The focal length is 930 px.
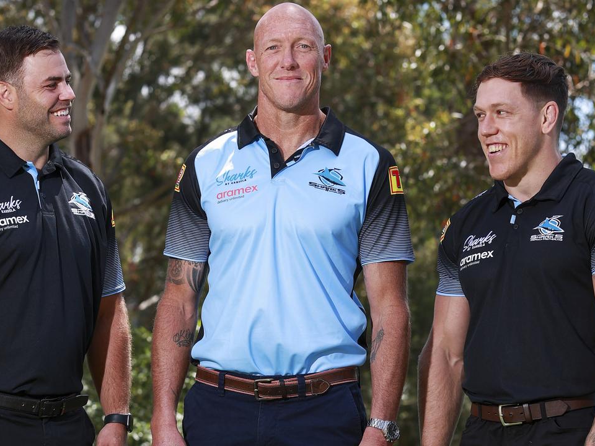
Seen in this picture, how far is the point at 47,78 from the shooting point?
4463 millimetres

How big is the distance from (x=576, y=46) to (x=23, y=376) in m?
8.10

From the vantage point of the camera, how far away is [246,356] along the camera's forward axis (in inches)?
159

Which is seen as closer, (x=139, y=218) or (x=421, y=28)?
(x=421, y=28)

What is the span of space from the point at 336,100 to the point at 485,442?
14.6 metres

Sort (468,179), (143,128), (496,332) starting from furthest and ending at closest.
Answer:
(143,128)
(468,179)
(496,332)

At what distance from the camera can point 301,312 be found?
4.04 metres

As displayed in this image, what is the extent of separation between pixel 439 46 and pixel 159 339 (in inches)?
292

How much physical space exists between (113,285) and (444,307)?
5.53 ft

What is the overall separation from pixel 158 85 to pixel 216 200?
1609 cm

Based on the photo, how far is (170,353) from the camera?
4291 millimetres

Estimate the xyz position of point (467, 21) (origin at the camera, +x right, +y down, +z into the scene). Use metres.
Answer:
(1.94, -2.31, 10.73)

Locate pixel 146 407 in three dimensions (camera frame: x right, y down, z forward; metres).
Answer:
(-1.36, 1.67, 8.35)

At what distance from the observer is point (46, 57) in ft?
14.7

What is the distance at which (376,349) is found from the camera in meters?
4.10

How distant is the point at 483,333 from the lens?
13.3ft

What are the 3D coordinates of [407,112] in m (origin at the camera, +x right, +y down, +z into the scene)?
(1.98, -2.00, 16.85)

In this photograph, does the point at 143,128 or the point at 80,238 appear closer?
the point at 80,238

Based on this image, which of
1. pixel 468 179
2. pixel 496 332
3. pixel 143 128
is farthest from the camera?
pixel 143 128

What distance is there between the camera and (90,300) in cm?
448

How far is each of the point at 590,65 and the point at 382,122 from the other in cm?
673

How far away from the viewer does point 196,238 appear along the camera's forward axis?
438 cm

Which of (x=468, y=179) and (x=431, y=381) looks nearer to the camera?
(x=431, y=381)
